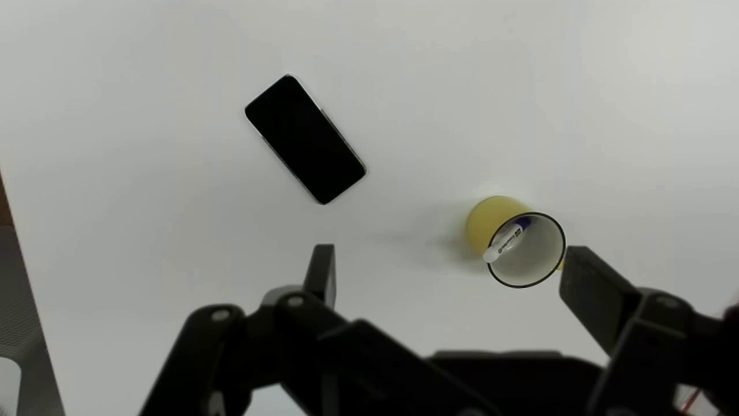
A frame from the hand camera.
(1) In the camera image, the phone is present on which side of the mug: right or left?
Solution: left
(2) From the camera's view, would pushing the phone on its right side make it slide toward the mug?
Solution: no
